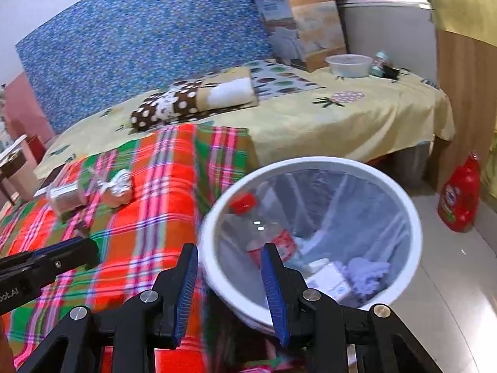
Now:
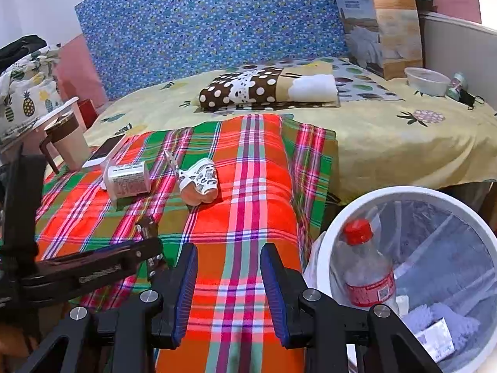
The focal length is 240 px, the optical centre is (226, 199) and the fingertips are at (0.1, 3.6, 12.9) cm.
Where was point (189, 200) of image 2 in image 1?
[112, 204]
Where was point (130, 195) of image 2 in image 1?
[70, 209]
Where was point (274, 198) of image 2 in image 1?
[174, 190]
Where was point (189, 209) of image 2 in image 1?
[112, 211]
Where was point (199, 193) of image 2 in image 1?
[115, 196]
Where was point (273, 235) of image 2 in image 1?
[171, 217]
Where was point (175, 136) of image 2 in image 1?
[105, 157]
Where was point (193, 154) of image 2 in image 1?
[117, 169]
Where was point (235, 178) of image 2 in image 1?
[146, 181]
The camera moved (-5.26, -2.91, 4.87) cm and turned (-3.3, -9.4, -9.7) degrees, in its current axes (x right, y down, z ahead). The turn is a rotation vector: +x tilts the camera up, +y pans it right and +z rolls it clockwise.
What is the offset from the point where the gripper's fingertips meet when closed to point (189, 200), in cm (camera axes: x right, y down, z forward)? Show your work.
In image 1: (112, 204)
Lens distortion: too large to triangulate
Depth by eye ≈ 21.4 cm
Right of the camera = (x − centre x) × depth / focal length = (189 − 226) × 21.4 / 240 = -3.3 cm
Down from the camera = (y − centre y) × depth / focal length = (200 − 199) × 21.4 / 240 = 0.1 cm
Offset = (right, down, depth) − fingertips = (-3.3, 0.1, 21.4) − (0.1, 3.6, 12.9) = (-3.4, -3.5, 8.5) cm
Would closing now pinch that exact spot? no
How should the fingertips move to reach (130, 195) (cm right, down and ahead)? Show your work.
In image 1: (70, 209)
Lens distortion: too large to triangulate
Depth by eye ≈ 24.8 cm
Right of the camera ≈ -10.5 cm
Down from the camera ≈ -0.5 cm
Offset = (right, down, depth) − fingertips = (-10.5, -0.5, 24.8) − (0.1, 3.6, 12.9) = (-10.6, -4.1, 11.9) cm
Would closing now pinch that exact spot? no
